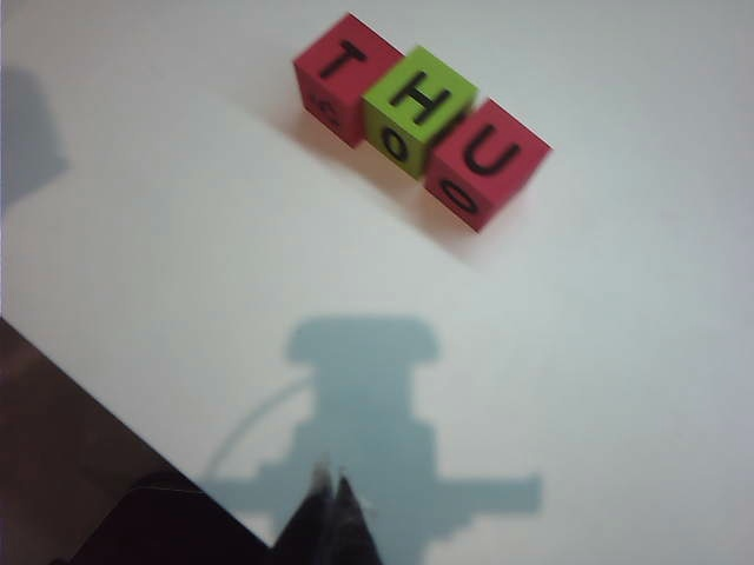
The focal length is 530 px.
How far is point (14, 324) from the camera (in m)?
0.344
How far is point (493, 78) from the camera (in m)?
0.390
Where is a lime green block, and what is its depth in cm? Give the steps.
Position in the image: (417, 100)
Endpoints: (380, 150), (444, 64)
Size in pixels = sqrt((444 - 380)**2 + (150 - 64)**2) = 107 px
True size ~ 6.7 cm
Depth = focal length * true size / size in pixels = 530 * 6.7 / 107 = 33.2 cm
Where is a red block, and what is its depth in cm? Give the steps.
Position in the image: (349, 58)
Endpoints: (314, 116), (380, 37)
Size in pixels = sqrt((380 - 314)**2 + (116 - 37)**2) = 103 px
True size ~ 6.8 cm
Depth = focal length * true size / size in pixels = 530 * 6.8 / 103 = 35.0 cm
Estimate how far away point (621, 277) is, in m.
0.346
